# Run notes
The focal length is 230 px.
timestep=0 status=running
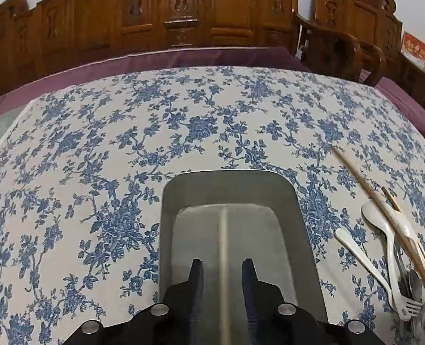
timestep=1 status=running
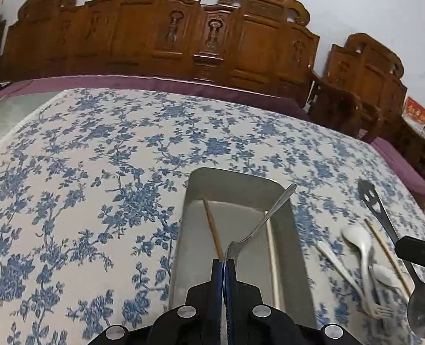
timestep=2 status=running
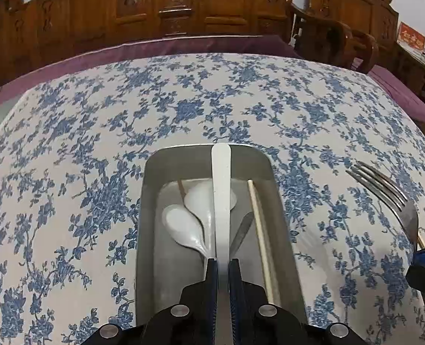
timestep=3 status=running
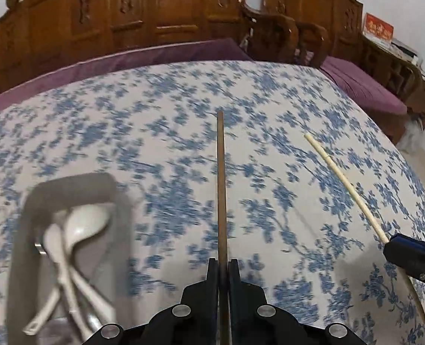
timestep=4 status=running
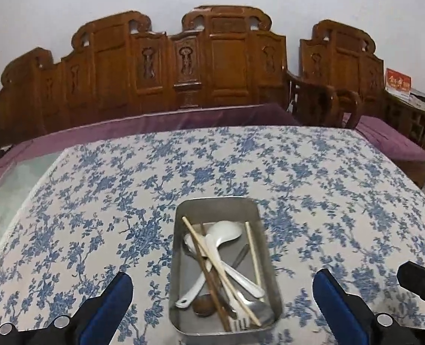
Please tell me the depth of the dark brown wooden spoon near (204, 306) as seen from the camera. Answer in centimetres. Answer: about 24.8 centimeters
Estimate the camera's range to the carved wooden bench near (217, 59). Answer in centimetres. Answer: about 124.5 centimeters
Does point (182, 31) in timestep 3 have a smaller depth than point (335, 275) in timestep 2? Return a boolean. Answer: false
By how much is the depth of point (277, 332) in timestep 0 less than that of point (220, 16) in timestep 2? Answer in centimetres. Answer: 92.3 centimeters
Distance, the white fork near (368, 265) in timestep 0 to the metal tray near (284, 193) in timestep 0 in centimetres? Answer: about 13.3 centimeters
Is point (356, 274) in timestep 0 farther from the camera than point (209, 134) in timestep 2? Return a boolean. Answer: false
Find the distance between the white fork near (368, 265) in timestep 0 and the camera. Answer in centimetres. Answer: about 19.9 centimeters
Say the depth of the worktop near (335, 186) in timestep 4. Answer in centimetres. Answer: about 46.3 centimeters
